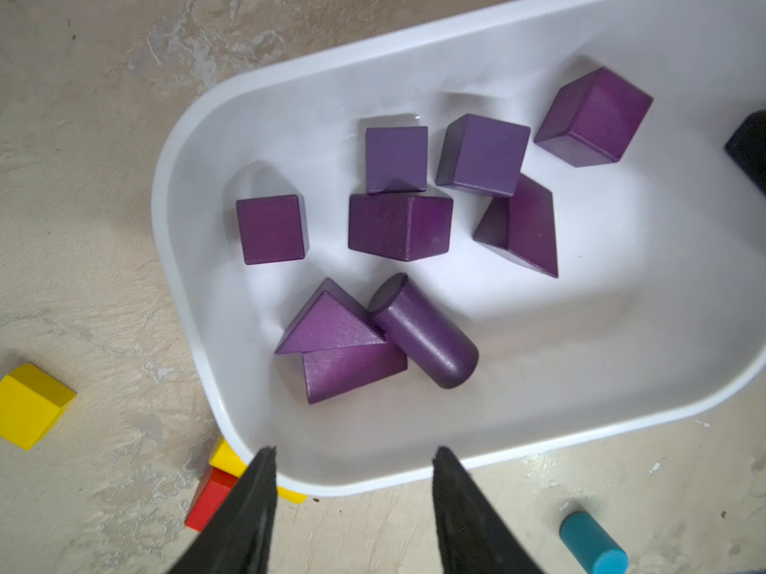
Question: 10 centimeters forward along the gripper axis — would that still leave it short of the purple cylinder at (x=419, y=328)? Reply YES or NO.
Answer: NO.

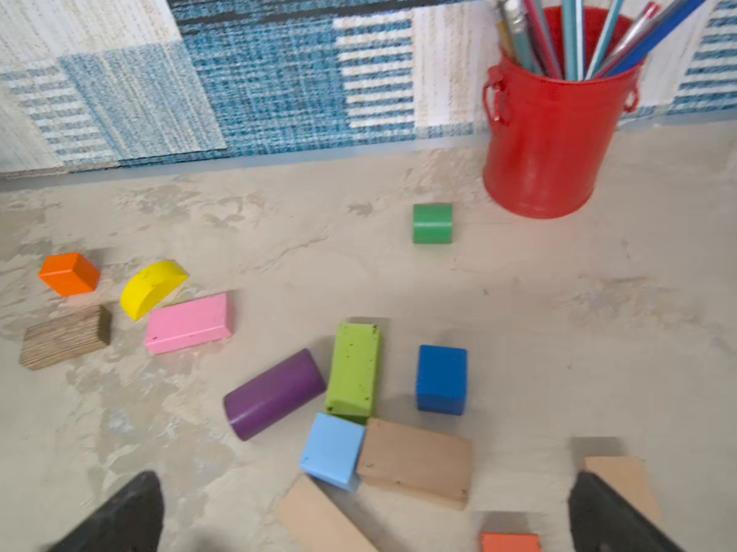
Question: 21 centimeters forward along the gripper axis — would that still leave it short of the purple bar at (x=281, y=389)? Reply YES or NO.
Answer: NO.

